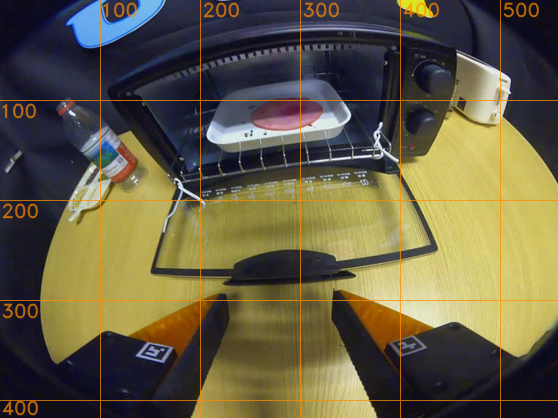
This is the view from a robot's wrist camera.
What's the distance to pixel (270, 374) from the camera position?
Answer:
5.9 in
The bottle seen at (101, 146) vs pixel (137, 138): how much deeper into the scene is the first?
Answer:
1.6 in
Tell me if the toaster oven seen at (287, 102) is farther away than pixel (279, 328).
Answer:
Yep
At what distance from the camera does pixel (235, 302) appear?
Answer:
7.8 in
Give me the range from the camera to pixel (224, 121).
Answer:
10.2 in
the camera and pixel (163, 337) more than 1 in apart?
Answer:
Yep
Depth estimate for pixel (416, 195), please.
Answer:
9.3 in
